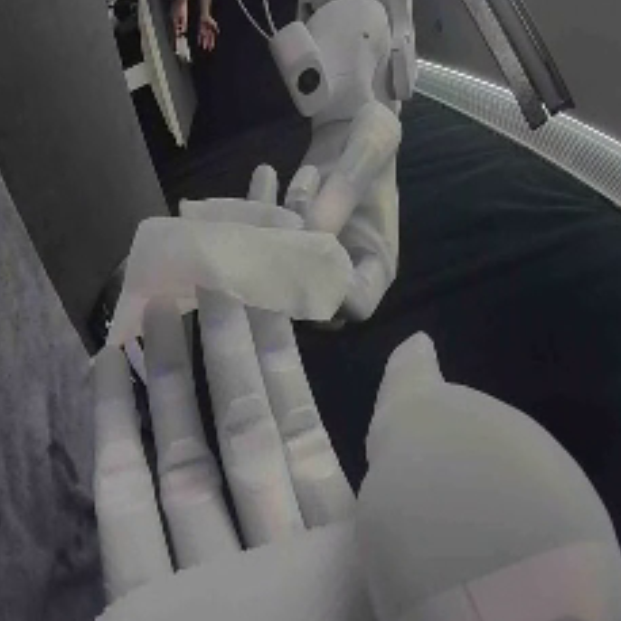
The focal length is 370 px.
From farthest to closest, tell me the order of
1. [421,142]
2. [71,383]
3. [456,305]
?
1. [421,142]
2. [456,305]
3. [71,383]

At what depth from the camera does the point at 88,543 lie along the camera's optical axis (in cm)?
20.3

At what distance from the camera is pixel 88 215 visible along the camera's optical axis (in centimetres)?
34.5

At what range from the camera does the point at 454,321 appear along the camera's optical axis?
3.211 feet

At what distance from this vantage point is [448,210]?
127.8 cm

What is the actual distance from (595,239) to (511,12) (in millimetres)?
841

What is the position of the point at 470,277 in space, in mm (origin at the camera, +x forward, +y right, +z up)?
(1055, 492, 88)

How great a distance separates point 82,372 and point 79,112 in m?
0.25

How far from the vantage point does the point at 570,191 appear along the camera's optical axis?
1183 mm

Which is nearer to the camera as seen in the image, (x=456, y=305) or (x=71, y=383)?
(x=71, y=383)

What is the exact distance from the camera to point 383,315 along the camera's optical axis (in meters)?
1.03

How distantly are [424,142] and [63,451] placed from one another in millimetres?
1748

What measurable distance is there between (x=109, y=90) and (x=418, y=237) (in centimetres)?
101.8

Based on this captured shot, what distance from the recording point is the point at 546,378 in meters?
0.79

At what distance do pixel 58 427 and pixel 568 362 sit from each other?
102.2cm

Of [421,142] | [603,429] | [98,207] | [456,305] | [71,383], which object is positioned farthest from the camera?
[421,142]

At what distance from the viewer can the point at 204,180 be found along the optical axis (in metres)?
1.85

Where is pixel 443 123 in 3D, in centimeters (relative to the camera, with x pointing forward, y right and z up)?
(171.9, 65.7, 79.1)

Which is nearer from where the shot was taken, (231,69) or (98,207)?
(98,207)

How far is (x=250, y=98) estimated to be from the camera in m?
2.06

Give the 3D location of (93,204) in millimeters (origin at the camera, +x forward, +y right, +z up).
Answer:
(362, -237, 94)

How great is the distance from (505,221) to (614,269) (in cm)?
40.8

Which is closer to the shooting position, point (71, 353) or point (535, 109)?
point (71, 353)
